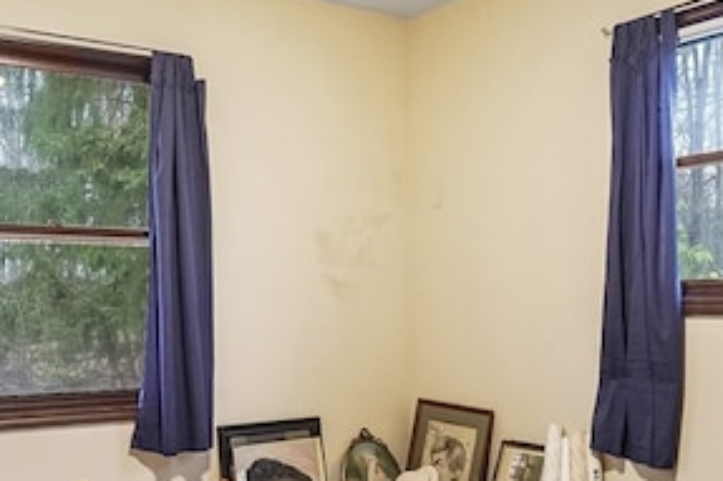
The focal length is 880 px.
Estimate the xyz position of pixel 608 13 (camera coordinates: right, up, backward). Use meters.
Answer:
(0.93, 0.85, -3.50)

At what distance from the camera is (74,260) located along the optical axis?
11.4 ft

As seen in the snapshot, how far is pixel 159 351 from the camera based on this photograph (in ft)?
11.2

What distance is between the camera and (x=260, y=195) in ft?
12.8

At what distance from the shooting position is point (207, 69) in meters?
3.78

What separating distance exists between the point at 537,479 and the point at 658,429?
0.63 meters

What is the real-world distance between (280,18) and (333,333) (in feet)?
4.76

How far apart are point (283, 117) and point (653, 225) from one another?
168 cm

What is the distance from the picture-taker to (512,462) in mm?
3702

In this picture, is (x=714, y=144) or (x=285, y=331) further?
(x=285, y=331)

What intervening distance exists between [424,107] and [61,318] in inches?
78.3

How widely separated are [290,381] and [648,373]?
5.13 ft

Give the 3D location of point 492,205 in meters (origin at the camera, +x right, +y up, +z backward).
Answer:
(0.57, 0.15, -3.94)

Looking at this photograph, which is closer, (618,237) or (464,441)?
(618,237)

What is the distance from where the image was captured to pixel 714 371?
306 cm

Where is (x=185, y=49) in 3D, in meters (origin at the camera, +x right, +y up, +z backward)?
(-0.74, 0.80, -3.72)

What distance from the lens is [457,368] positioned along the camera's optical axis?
4081 mm

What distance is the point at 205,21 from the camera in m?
3.79

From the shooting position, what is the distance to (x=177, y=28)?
3713 millimetres

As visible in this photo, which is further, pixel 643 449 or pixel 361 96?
pixel 361 96

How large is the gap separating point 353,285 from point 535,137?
1.08 meters
